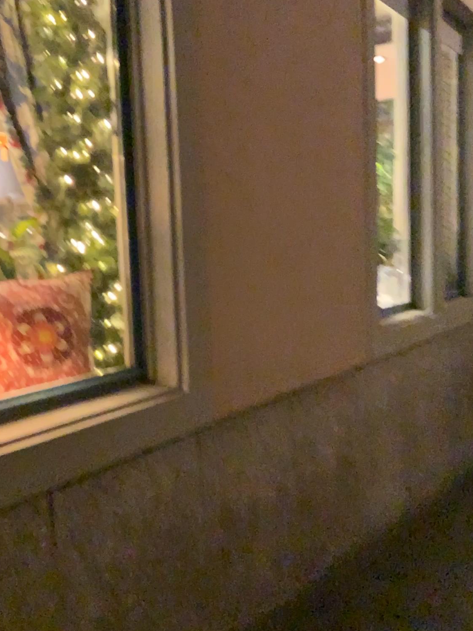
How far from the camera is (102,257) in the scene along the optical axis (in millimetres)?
2240

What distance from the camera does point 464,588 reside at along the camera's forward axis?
3.05m

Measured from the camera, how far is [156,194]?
2.15m

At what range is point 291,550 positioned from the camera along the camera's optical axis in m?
2.71

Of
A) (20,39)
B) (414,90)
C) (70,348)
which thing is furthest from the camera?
(414,90)

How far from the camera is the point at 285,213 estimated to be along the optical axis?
8.87 feet

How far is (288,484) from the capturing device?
8.85 ft

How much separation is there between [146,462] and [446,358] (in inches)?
113

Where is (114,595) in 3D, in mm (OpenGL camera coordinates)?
(-339, -778, -1881)

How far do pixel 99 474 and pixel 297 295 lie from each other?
4.09ft

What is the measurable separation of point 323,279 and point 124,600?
1.60 meters

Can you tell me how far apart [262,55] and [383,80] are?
173cm

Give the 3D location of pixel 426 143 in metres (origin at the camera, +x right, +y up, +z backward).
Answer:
(1.22, 1.10, -4.35)

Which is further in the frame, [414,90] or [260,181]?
[414,90]

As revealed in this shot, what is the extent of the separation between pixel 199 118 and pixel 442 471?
9.96ft

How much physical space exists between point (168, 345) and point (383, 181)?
2412 millimetres

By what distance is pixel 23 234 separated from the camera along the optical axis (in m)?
2.34

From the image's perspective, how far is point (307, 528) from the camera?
2.82 m

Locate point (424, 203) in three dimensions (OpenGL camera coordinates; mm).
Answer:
(1206, 720, -4371)

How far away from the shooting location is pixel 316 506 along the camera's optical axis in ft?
9.47

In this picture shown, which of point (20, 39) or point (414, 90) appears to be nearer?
point (20, 39)

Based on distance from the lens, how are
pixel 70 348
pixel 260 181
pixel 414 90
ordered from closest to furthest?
pixel 70 348 → pixel 260 181 → pixel 414 90

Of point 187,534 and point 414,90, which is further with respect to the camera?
point 414,90
